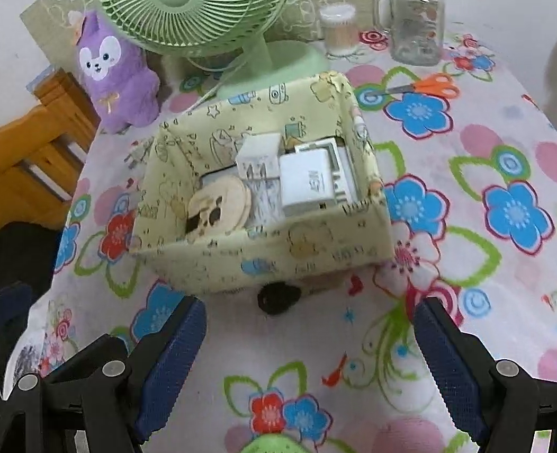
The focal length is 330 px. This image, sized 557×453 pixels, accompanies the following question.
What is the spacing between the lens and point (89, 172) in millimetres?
480

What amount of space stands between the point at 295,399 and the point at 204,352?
9.5cm

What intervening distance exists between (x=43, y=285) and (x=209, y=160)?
2.245 ft

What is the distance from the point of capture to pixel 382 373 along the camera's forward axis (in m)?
0.232

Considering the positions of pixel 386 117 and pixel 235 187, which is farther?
pixel 386 117

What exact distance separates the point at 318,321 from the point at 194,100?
39.5 cm

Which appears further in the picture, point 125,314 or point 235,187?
point 125,314

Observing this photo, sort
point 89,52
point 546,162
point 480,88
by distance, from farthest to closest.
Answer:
point 89,52, point 480,88, point 546,162

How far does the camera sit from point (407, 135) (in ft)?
1.105

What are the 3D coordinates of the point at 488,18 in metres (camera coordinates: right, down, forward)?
(0.392, -0.400, 0.431)

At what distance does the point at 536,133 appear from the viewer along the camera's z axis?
0.290 meters

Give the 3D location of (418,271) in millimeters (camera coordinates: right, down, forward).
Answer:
(121, 40, 264)

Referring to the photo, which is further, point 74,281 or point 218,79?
point 218,79

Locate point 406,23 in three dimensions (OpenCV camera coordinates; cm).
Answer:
(16.1, -26.4, 34.0)

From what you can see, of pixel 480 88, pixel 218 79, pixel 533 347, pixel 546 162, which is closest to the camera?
pixel 533 347

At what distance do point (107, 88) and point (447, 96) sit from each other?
490 millimetres

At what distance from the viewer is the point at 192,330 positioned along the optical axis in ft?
0.345

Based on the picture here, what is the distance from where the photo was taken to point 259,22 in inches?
11.59

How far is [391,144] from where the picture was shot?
13.28 inches

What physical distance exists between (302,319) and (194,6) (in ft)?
1.000

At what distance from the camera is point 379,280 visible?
271 millimetres

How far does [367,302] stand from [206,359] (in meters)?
0.154

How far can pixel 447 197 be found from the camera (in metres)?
0.288
